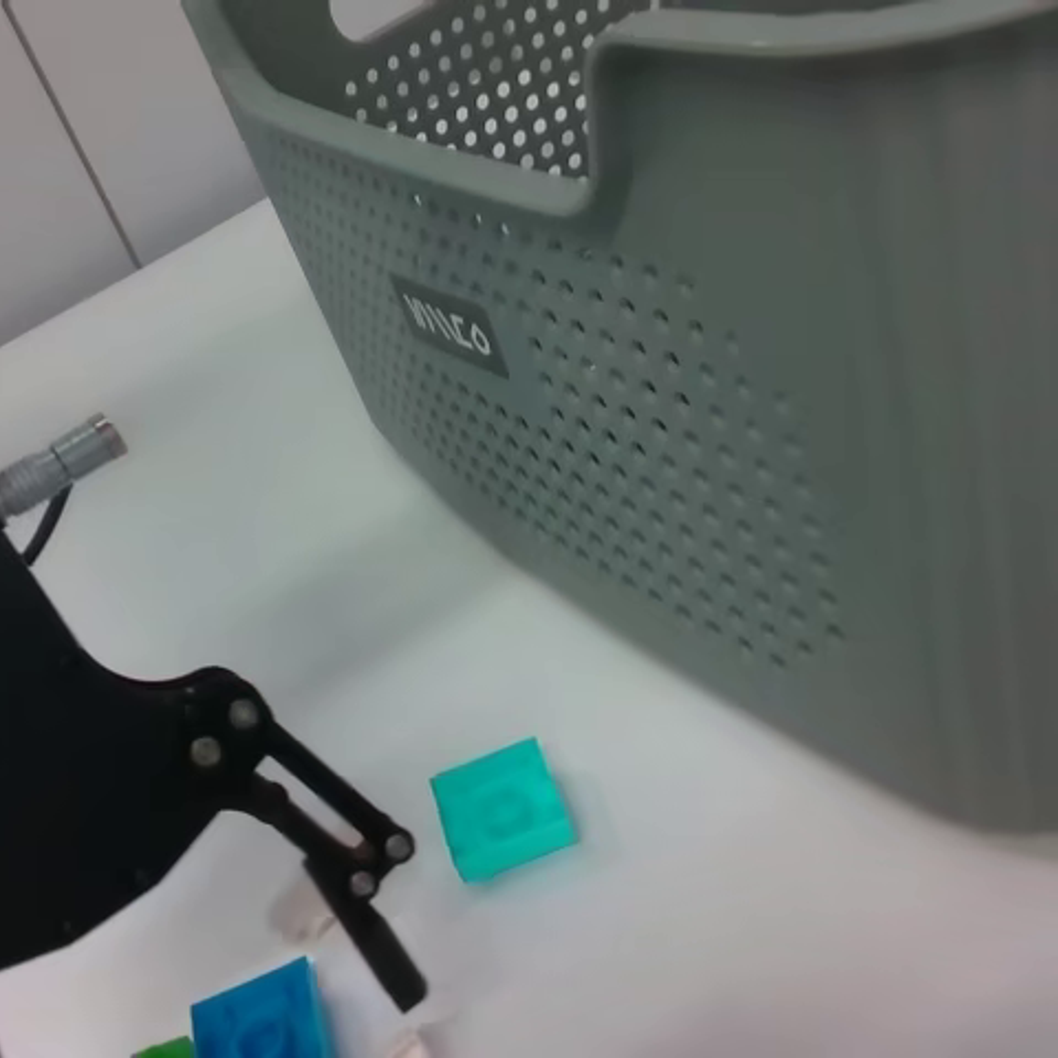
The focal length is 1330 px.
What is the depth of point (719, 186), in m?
0.23
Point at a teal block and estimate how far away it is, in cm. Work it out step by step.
Location: (505, 810)
Opposite edges: (443, 835), (561, 787)
Size in pixels = √((561 − 443)² + (835 − 787)²) = 127 px
Actual size ≈ 3.3 cm
Depth = focal length × actual size / size in pixels = 1330 × 3.3 / 127 = 34.6 cm
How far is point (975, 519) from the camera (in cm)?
23.4
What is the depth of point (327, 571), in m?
0.47
